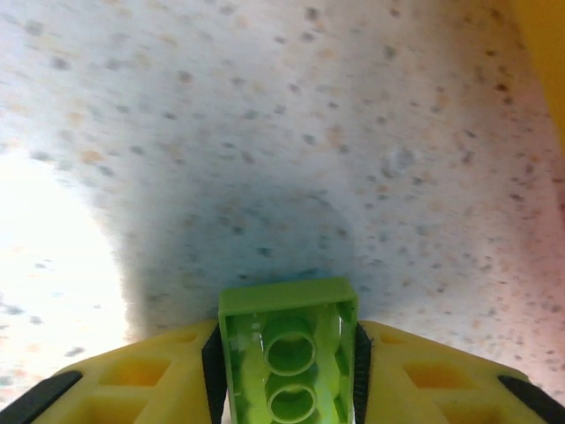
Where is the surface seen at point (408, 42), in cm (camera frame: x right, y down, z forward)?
(2.9, -3.9, 7.8)

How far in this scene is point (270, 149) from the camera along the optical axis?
7.9cm

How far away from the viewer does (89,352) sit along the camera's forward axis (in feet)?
0.283

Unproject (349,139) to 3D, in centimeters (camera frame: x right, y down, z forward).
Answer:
(1.6, -1.7, 8.2)

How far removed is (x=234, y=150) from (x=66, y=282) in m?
0.050

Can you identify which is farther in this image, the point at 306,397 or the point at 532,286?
the point at 532,286

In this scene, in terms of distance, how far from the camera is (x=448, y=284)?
0.103 meters

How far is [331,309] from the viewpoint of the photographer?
0.083 metres

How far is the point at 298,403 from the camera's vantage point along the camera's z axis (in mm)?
88

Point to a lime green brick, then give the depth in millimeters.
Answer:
(287, 353), 83 millimeters

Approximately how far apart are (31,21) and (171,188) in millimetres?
40

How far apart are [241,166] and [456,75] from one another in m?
0.057

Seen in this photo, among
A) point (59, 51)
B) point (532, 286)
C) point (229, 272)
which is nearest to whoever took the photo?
point (59, 51)

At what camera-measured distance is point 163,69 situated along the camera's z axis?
0.229ft

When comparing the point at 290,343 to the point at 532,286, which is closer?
the point at 290,343

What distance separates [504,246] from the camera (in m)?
0.102

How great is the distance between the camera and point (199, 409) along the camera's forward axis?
0.219 feet

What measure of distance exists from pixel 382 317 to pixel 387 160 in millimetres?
47
